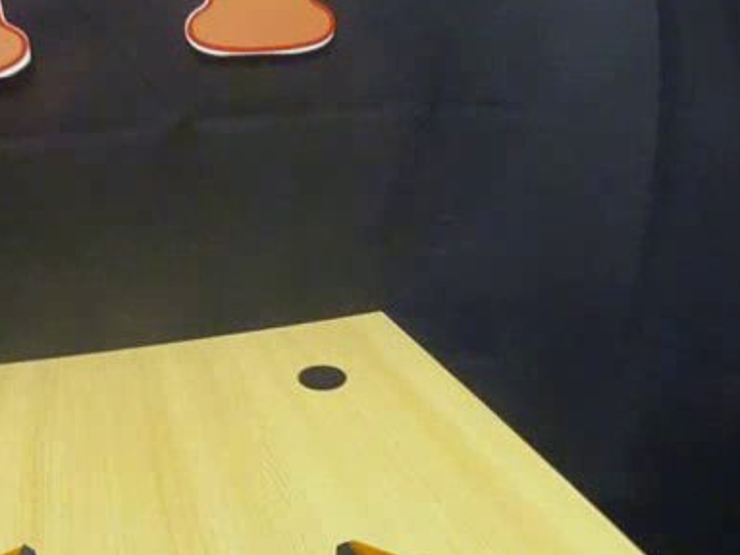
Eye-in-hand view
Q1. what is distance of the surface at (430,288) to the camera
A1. Estimated at 85.7 cm.

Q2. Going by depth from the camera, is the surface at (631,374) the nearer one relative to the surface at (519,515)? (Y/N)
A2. N

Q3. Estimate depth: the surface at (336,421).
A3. 58.2 cm, roughly.

